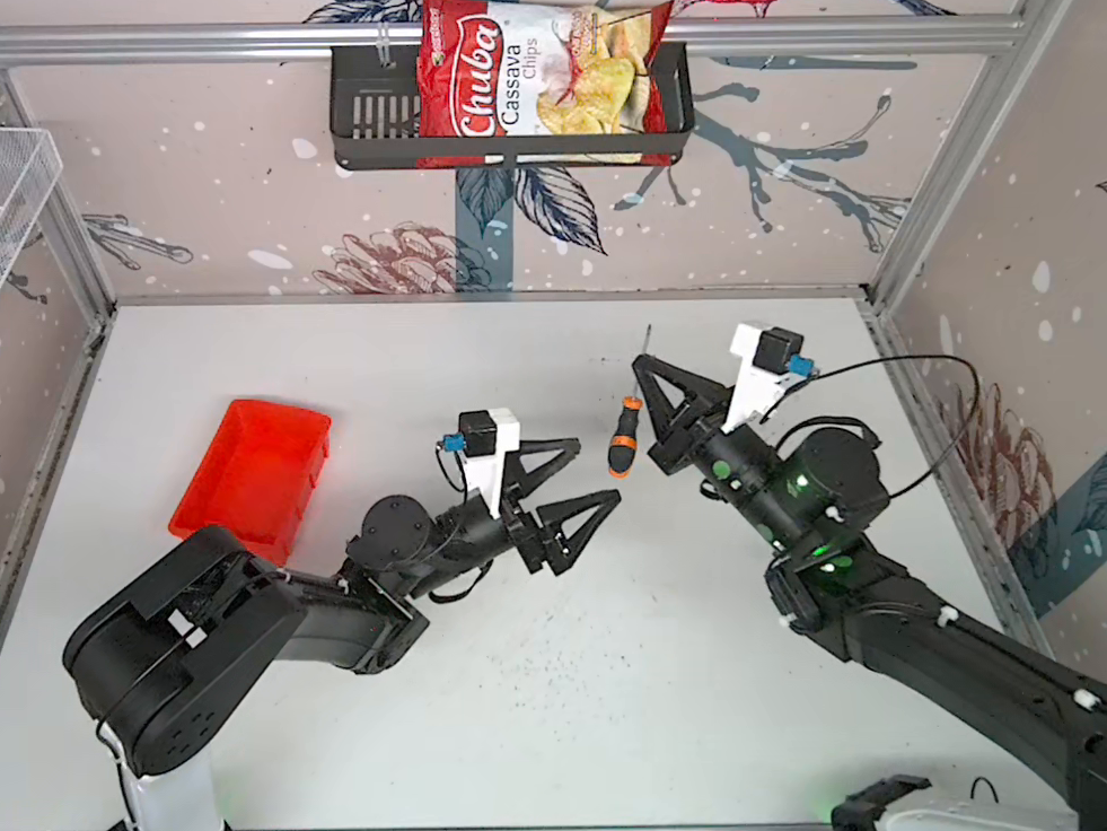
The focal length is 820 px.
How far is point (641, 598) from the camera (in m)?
0.931
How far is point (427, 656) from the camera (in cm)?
88.9
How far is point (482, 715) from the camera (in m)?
0.857
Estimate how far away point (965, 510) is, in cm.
105.2
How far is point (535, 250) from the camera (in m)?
1.222
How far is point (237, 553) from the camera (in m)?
0.537
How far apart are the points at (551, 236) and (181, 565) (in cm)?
81.6
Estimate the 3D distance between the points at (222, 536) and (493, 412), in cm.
25.9
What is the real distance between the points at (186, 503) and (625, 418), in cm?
51.6
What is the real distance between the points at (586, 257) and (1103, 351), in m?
0.627
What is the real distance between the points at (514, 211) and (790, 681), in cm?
69.2
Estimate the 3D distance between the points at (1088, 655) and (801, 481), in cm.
57.1
